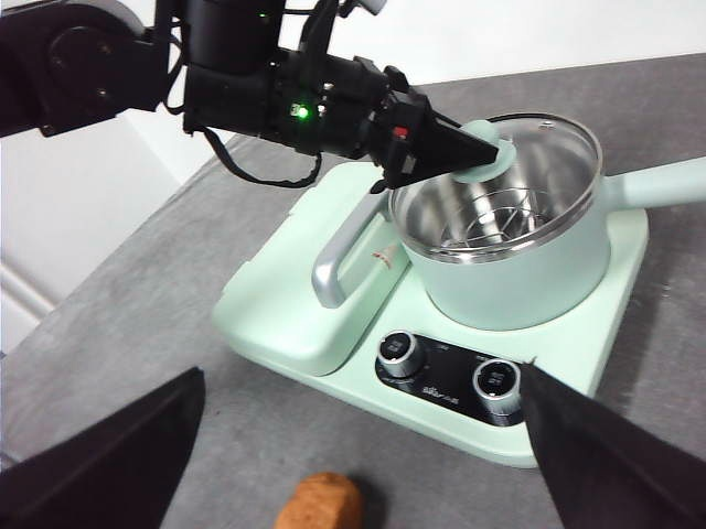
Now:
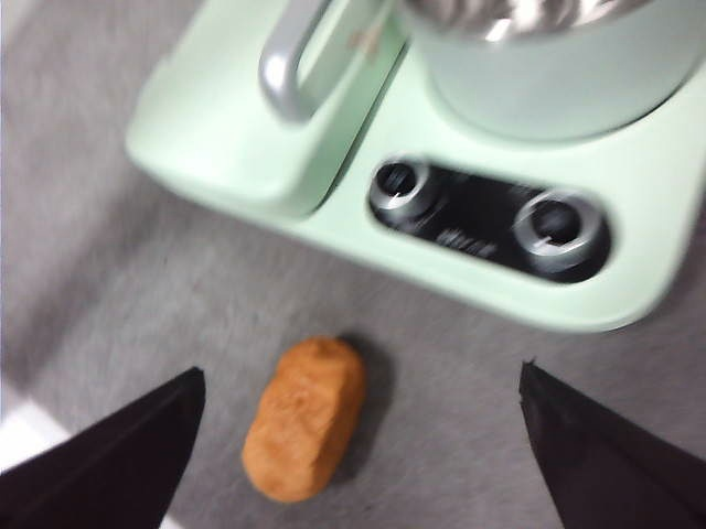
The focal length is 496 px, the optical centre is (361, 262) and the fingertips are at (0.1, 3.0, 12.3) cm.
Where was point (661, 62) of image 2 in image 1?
[568, 279]
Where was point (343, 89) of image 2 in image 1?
[366, 286]
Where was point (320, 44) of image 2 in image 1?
[354, 256]
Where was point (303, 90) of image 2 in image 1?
[340, 284]
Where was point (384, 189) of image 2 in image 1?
[385, 355]
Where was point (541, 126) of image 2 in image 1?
[493, 316]
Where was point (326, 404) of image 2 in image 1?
[327, 520]
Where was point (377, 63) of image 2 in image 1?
[391, 272]
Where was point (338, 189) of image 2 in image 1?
[355, 355]
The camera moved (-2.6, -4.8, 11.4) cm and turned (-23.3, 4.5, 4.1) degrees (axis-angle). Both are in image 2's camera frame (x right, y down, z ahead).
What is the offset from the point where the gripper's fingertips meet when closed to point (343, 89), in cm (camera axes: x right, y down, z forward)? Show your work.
Same point in image 1: (366, 286)
Lens distortion: small, but the point shifts too little to triangulate reliably
Estimated depth: about 29.3 cm
Right of the camera = (x - centre x) * depth / focal length = (343 - 361) * 29.3 / 496 = -1.1 cm
Down from the camera = (y - centre y) * depth / focal length = (89 - 262) * 29.3 / 496 = -10.2 cm
Offset = (right, down, depth) - fingertips = (-1.1, -10.2, 29.3) - (0.1, 3.0, 12.3) = (-1.2, -13.2, 17.0) cm
If I closed now, would that point be between the fingertips? no
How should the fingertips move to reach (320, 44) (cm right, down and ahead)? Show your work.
Same point in image 1: (354, 256)
Lens distortion: small, but the point shifts too little to triangulate reliably
Estimated depth: about 29.1 cm
Right of the camera = (x - centre x) * depth / focal length = (320 - 361) * 29.1 / 496 = -2.4 cm
Down from the camera = (y - centre y) * depth / focal length = (44 - 262) * 29.1 / 496 = -12.8 cm
Offset = (right, down, depth) - fingertips = (-2.4, -12.8, 29.1) - (0.1, 3.0, 12.3) = (-2.5, -15.8, 16.8) cm
If I closed now, would that point be between the fingertips? no
